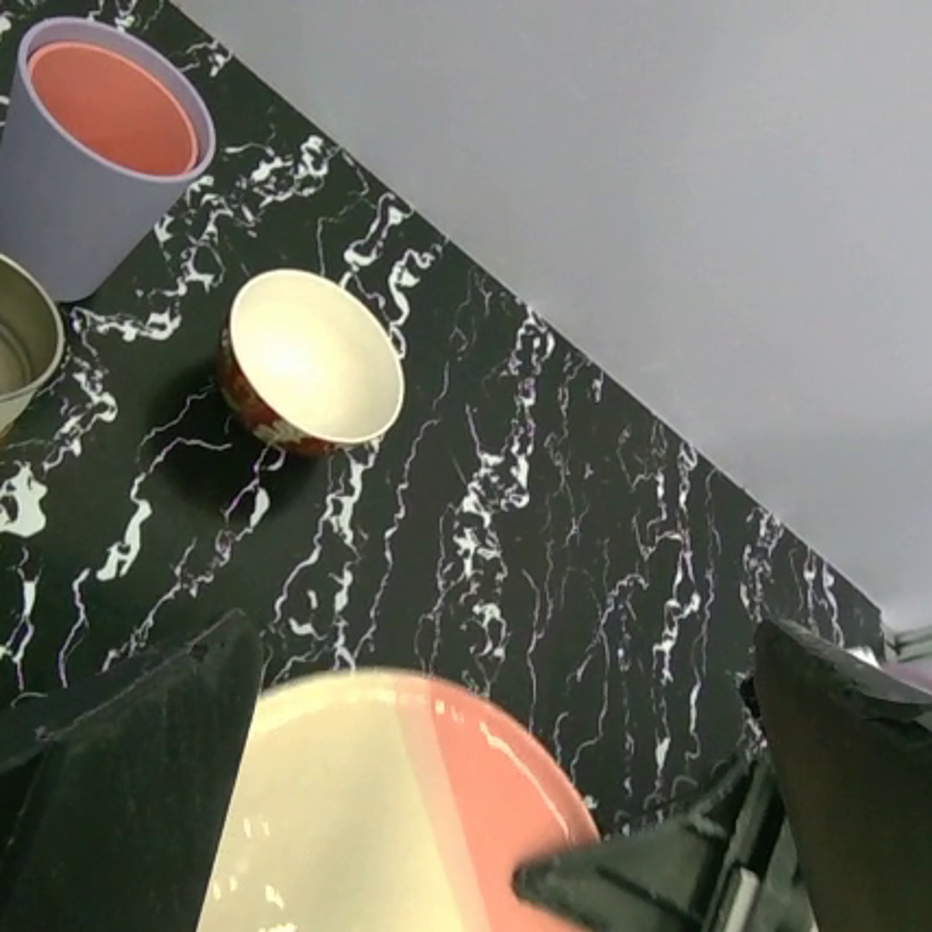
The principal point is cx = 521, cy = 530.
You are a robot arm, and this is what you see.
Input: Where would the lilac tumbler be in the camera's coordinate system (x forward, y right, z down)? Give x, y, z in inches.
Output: (16.9, -8.3, -8.0)
